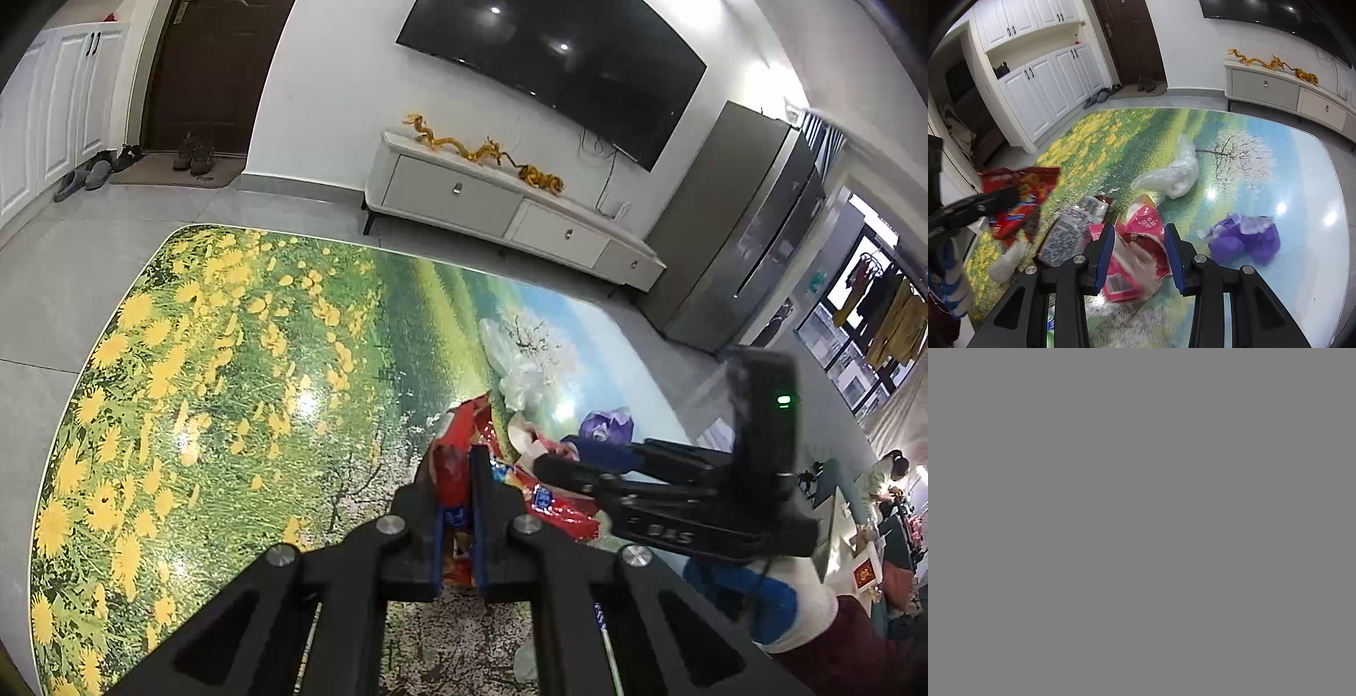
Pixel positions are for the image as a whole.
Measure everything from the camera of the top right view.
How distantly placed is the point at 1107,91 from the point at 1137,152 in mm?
2313

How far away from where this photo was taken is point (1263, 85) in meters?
0.777

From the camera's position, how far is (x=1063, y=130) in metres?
1.658

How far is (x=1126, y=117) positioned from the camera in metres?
0.331

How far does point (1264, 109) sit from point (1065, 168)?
62.43 inches

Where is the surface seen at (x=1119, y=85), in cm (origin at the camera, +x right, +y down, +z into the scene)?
(-29.8, -151.4, 213.7)

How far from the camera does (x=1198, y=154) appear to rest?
0.206 meters

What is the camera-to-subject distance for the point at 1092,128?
345mm

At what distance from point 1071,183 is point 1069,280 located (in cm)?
19.3

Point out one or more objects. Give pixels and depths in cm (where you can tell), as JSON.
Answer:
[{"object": "white crumpled scrap", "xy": [1005, 262]}, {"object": "table", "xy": [1276, 161], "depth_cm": 16.2}, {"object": "torn pink package", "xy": [1142, 236], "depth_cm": 12.0}, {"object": "purple wrapper", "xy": [1244, 241], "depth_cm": 9.8}, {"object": "clear plastic bag", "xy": [1176, 174]}, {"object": "silver printed packet", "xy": [1067, 233], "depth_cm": 14.1}]

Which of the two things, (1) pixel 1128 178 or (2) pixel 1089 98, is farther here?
(2) pixel 1089 98

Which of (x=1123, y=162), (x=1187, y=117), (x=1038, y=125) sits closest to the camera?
(x=1123, y=162)

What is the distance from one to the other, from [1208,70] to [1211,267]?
5.450ft

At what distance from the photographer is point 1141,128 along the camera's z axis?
28.4cm

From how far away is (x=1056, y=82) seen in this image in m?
1.469

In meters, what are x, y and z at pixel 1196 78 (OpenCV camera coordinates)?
(0.554, -1.042, 1.273)

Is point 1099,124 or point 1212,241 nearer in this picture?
point 1212,241

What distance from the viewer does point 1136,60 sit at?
1.846 meters
